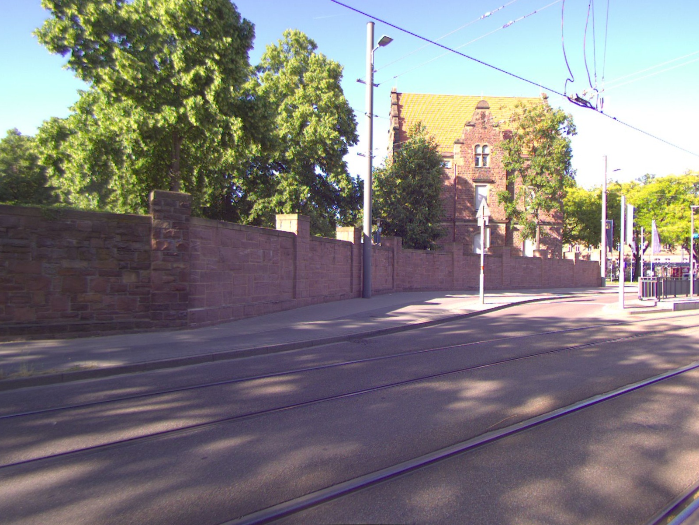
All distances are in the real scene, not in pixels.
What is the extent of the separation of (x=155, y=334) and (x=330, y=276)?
24.8 feet

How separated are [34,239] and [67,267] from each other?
27.0 inches

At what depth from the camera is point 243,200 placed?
35.8 metres

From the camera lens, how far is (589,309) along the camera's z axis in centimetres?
1474

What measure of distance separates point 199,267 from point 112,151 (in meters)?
8.48

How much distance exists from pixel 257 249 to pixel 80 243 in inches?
162

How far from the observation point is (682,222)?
4462 centimetres

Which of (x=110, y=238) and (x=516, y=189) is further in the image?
(x=516, y=189)

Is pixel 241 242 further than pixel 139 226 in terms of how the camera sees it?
Yes

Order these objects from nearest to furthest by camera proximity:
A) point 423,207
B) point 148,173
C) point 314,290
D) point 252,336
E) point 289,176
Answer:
point 252,336
point 314,290
point 148,173
point 423,207
point 289,176

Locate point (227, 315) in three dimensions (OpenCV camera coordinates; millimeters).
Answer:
(-2855, 1200, 10315)

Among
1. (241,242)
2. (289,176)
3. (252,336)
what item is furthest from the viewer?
(289,176)

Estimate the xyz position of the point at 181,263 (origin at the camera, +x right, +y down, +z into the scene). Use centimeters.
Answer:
(-350, 3, 922)

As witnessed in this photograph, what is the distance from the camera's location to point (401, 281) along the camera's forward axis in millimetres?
21741

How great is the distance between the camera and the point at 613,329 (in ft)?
34.3

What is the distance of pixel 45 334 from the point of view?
26.5 feet

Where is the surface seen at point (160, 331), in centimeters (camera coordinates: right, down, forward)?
(-369, 131, 865)

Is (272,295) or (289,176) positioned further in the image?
(289,176)

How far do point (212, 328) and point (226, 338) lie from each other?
1154mm

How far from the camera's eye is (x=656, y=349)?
7.80 metres

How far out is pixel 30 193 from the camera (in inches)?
2442

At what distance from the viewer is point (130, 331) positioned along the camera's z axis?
8.60 metres

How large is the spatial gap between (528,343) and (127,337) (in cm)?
773
